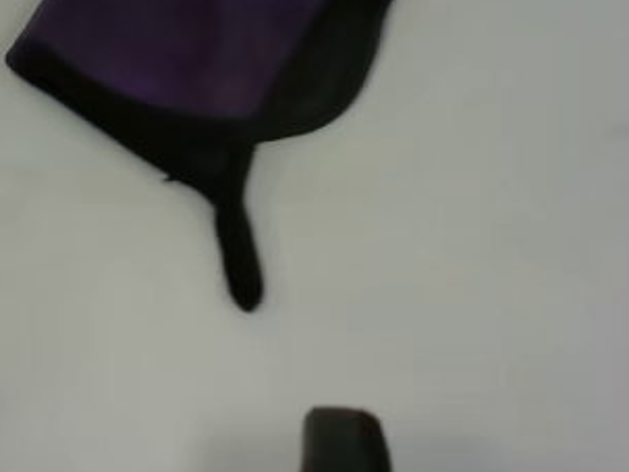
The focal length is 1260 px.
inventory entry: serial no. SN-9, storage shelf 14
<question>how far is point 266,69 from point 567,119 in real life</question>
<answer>11.6 cm</answer>
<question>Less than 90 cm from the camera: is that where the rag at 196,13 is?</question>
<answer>yes</answer>
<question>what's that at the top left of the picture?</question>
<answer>it looks like a purple cloth item with black edging and a black loop or strap hanging off it.</answer>
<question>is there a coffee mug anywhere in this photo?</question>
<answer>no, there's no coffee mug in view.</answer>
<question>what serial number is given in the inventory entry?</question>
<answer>the serial number listed is SN-9.</answer>
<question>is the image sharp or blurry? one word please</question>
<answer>blurry</answer>
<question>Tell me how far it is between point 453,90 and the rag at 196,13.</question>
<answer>10.2 cm</answer>
